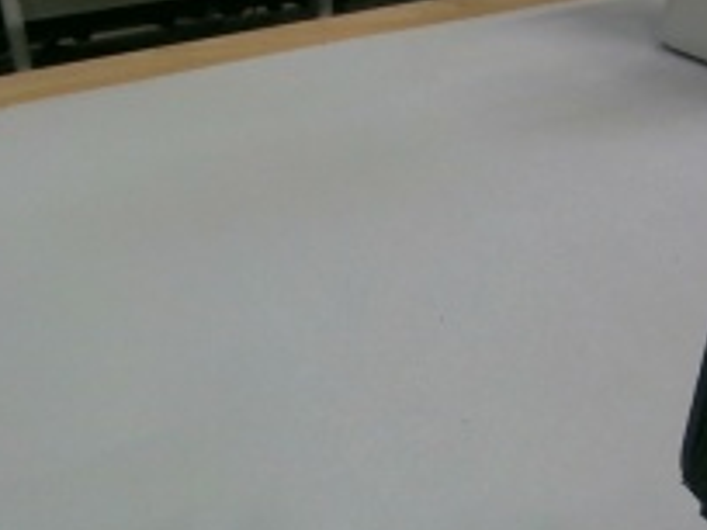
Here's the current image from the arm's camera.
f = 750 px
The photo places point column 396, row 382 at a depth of 9.6 in.
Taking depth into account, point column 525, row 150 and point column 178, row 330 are 7.9 in apart.
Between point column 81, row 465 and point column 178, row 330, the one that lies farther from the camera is point column 178, row 330.
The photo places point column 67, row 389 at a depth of 9.0 in.
